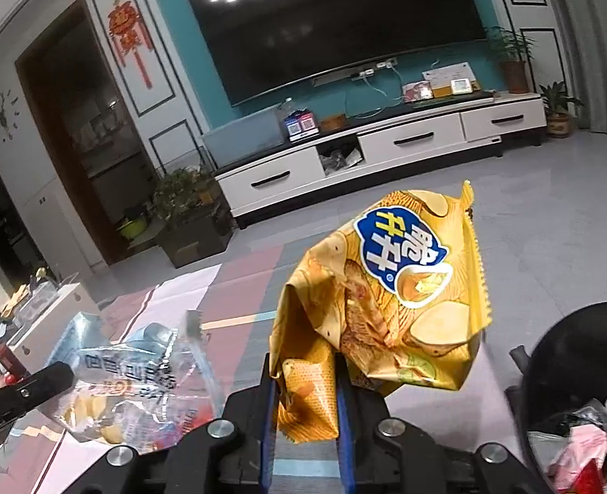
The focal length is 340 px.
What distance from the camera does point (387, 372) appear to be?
9.6 centimetres

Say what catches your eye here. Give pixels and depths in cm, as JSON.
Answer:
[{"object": "crumpled yellow chip bag", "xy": [383, 295], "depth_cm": 10.6}]

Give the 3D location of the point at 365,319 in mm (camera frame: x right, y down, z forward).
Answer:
(20, 23, 104)

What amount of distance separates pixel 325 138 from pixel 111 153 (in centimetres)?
230.0

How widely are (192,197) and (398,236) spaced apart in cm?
215.4

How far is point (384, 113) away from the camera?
5.886ft

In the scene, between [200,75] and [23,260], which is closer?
[200,75]

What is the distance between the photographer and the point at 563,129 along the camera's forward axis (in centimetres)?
168.7

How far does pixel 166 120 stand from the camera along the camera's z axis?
6.785ft

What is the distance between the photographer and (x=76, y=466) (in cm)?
28.2

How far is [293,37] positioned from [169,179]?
1175 millimetres

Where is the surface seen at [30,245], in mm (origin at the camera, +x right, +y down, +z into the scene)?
(-2826, -92, 2660)

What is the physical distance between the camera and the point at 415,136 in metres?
1.747

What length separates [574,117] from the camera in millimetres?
1741

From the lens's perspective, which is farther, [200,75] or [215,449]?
[200,75]

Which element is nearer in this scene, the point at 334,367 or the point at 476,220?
the point at 334,367

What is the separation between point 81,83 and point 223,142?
1840mm

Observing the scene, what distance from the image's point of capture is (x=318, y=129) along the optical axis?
1856 millimetres
